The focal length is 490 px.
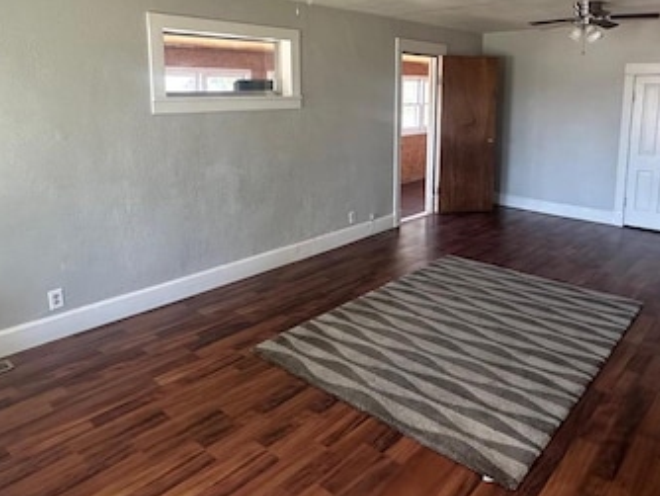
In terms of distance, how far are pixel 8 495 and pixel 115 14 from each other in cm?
269

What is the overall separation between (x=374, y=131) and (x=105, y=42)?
2845 millimetres

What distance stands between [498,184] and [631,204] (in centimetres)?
172

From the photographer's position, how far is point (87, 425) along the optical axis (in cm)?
267

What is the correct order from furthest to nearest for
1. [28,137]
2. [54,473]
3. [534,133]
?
[534,133], [28,137], [54,473]

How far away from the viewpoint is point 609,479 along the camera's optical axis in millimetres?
2222

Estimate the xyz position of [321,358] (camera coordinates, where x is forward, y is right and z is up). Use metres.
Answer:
(3.15, -0.04, -0.64)

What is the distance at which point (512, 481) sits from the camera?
2.22 meters

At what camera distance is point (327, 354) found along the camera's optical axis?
3.19m

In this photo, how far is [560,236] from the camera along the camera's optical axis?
18.0ft

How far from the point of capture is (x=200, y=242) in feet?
13.3

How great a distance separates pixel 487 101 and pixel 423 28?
131 centimetres

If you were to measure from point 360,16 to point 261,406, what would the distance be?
3767mm

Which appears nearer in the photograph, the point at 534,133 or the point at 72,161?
the point at 72,161

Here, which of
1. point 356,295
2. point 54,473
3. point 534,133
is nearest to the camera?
point 54,473

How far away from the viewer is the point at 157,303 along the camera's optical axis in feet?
12.8

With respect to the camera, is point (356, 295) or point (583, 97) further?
point (583, 97)

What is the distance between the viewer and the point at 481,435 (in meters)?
2.48

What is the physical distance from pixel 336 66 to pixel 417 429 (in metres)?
3.39

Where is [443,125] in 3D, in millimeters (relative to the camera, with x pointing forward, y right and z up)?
(6154, 1502, 1629)

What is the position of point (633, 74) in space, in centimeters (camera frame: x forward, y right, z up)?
(524, 354, 203)

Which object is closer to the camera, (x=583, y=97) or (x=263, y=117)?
(x=263, y=117)

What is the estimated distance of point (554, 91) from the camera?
19.6 ft
